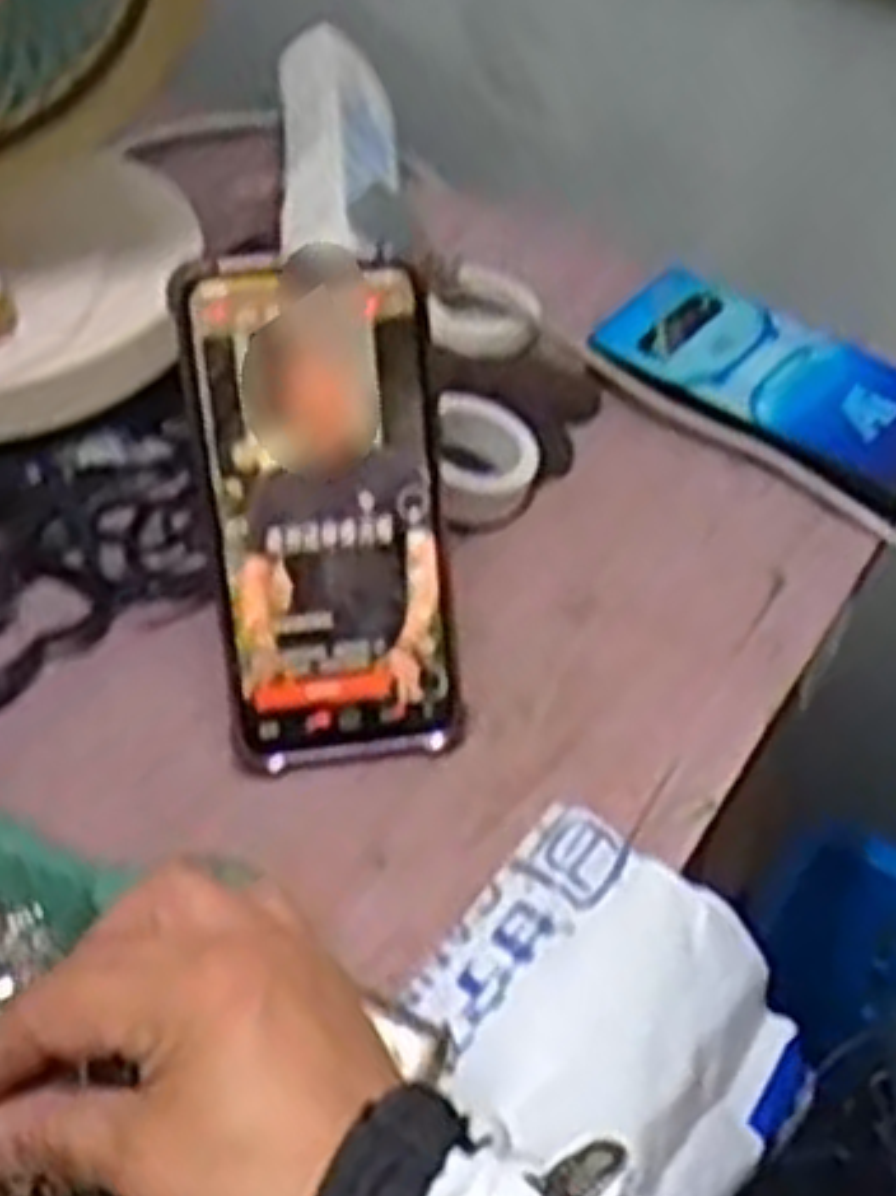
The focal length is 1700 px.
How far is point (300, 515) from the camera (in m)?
0.551
